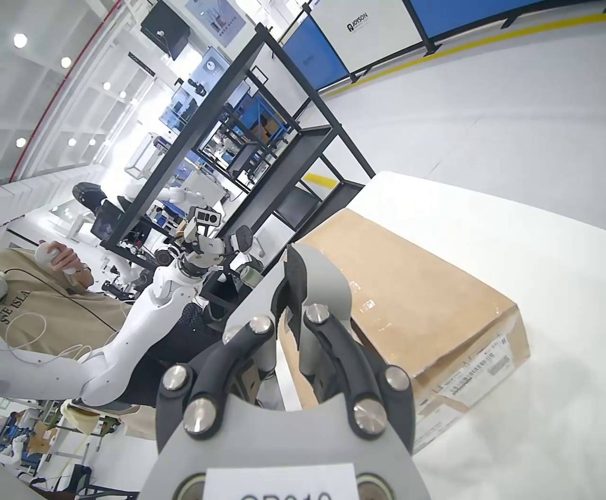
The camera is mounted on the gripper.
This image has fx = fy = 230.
**Question:** Estimate how far from the lens the surface at column 220, row 99 is.
1: 0.662 m 2: 0.466 m
**Answer:** 1

**Question:** Estimate how far from the lens the surface at column 354, row 277 is.
1: 0.564 m 2: 0.966 m 3: 0.329 m
**Answer:** 3

**Question:** Estimate how far from the lens the surface at column 466, row 130 is.
1: 1.994 m 2: 1.267 m
**Answer:** 2

**Question:** Estimate how far from the lens the surface at column 508, row 165 is.
1: 1.811 m 2: 0.985 m 3: 0.536 m 4: 0.291 m
**Answer:** 2

**Question:** Estimate how far from the lens the surface at column 138, row 398 is.
1: 0.502 m 2: 1.732 m 3: 1.146 m 4: 0.758 m
**Answer:** 4

**Question:** Estimate how far from the lens the surface at column 498, row 33 is.
1: 1.472 m 2: 0.821 m 3: 0.458 m
**Answer:** 1

**Question:** How far into the scene is the surface at column 53, row 334, counting from the camera?
1: 0.442 m 2: 0.303 m 3: 0.646 m
**Answer:** 3

**Question:** Let me check the distance from the surface at column 53, row 334 to the surface at column 354, row 277.
1: 0.627 m 2: 0.441 m 3: 1.270 m 4: 0.893 m
**Answer:** 4

